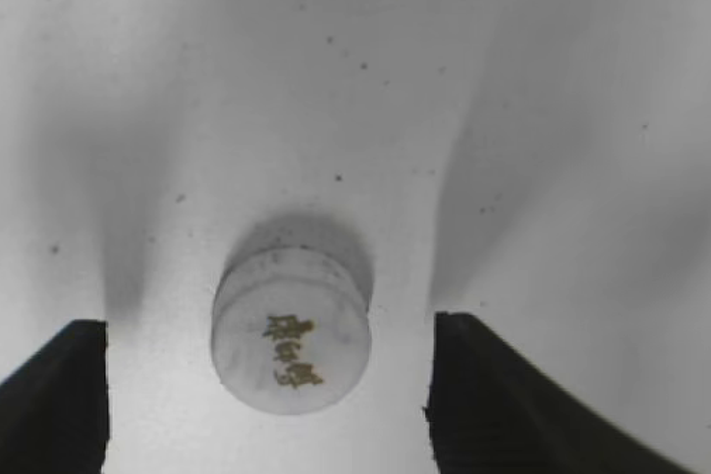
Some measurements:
**Question:** Which way, and how far, should the hand shift sideways to be centered on the white cap at column 292, row 335? (Unit: centimetres) Number only. Count right as positive.
**Answer:** +0.3

